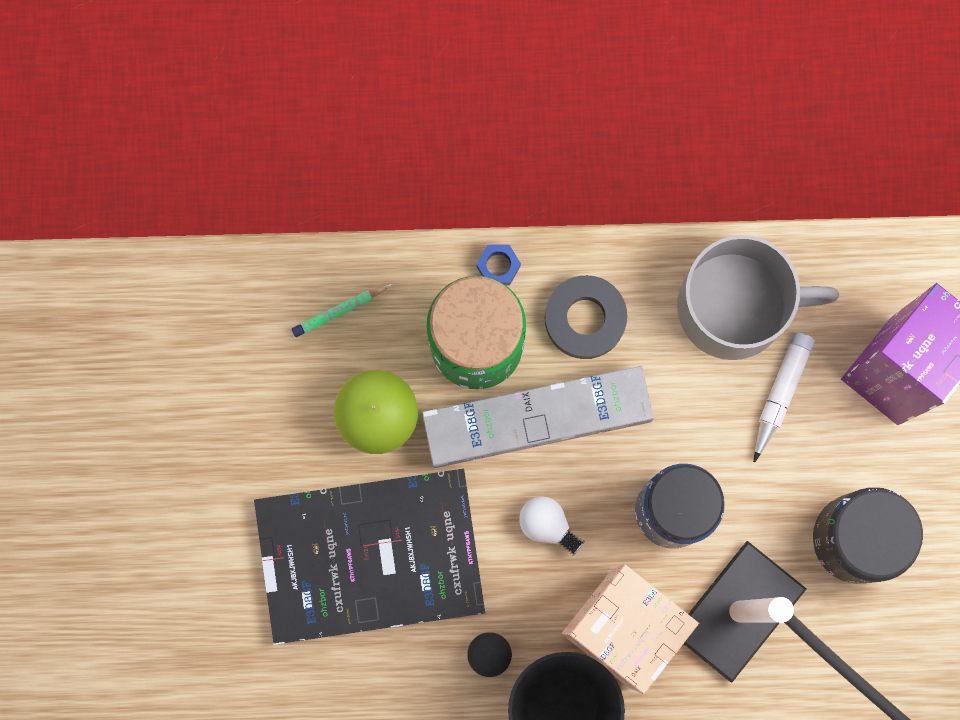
Tell me how far into the scene the box located at [537, 417] sits, measured from the camera. The estimated depth of the box located at [537, 417] from the camera is 1.86 m.
Check which of pixel [342, 203] and the bulb located at [548, 524] is farther from the camera. Measured from the camera, the farther of pixel [342, 203] and the bulb located at [548, 524] is pixel [342, 203].
What's the range from the camera to pixel [594, 467]? The estimated depth of pixel [594, 467] from the camera is 1.89 m.
Estimate how far from the lens pixel [579, 423] is. The camera is separated from pixel [579, 423] by 1.86 m.
Depth reading at pixel [403, 101]? The estimated depth of pixel [403, 101] from the camera is 2.68 m.
Can you tell how much farther the camera is from pixel [245, 208] than from pixel [832, 525]? The difference in camera distance, pixel [245, 208] minus pixel [832, 525], is 0.88 m.
Where along the depth axis is pixel [96, 81], counting from the camera? Pixel [96, 81] sits 2.69 m from the camera.
